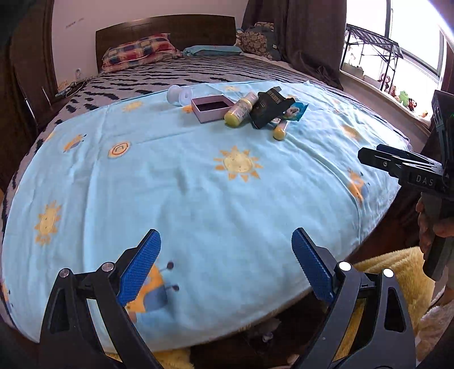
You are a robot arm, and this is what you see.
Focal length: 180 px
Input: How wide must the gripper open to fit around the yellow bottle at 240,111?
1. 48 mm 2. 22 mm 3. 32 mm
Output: 3
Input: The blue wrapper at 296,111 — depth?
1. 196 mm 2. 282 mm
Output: 2
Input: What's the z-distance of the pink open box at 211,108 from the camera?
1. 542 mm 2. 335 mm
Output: 2
